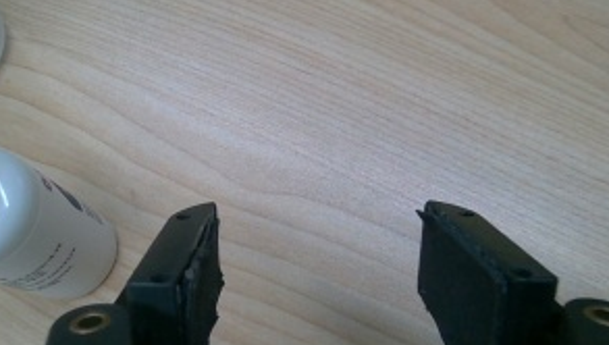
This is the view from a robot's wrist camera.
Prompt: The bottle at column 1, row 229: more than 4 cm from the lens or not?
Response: Yes

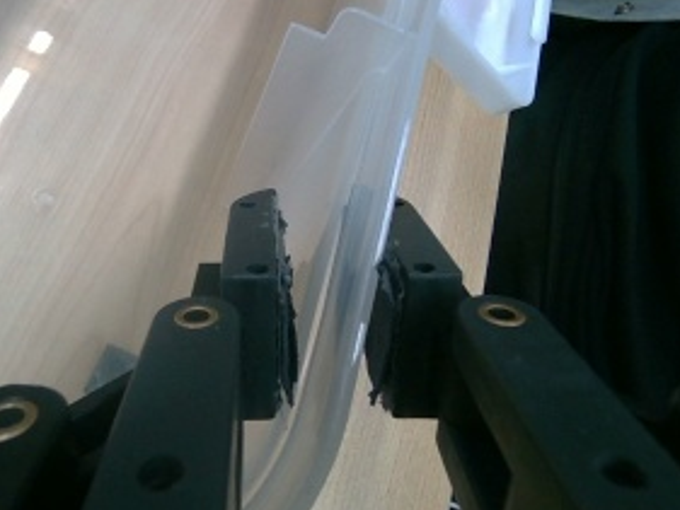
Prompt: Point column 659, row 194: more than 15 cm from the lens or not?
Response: Yes

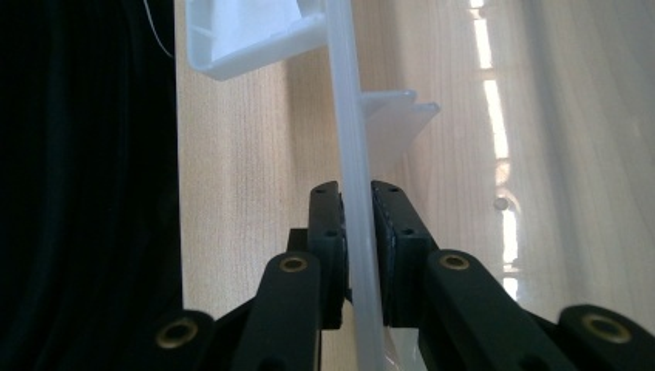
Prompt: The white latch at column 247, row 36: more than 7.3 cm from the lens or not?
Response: Yes

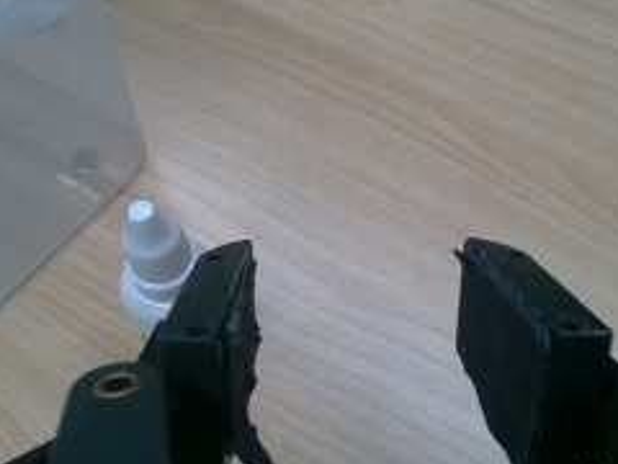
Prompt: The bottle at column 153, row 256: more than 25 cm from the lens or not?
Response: No

